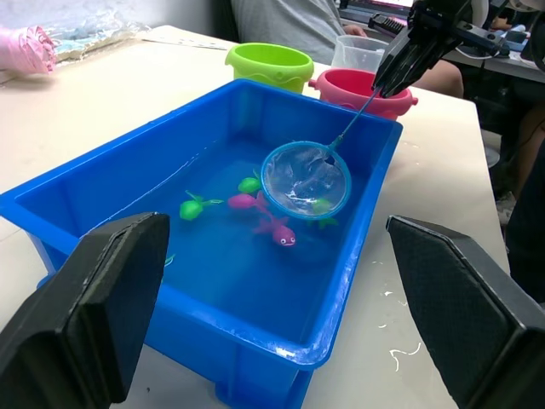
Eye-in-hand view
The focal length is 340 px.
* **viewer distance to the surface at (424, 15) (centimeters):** 28
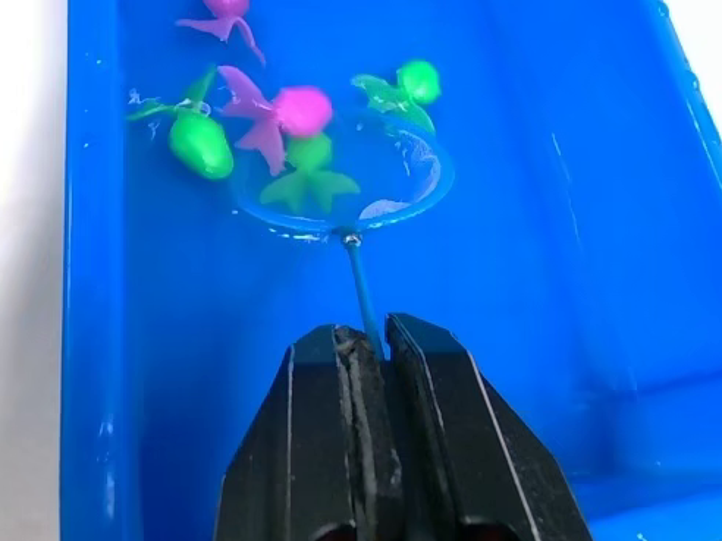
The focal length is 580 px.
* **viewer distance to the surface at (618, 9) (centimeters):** 22
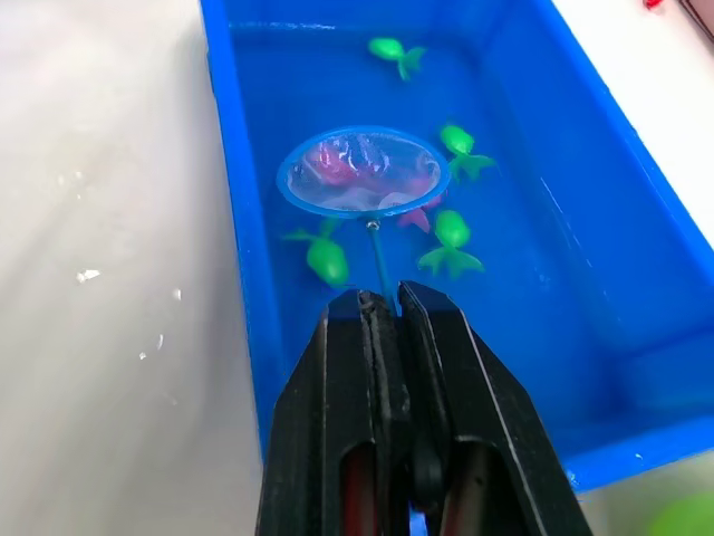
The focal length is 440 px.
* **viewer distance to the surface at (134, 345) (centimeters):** 20
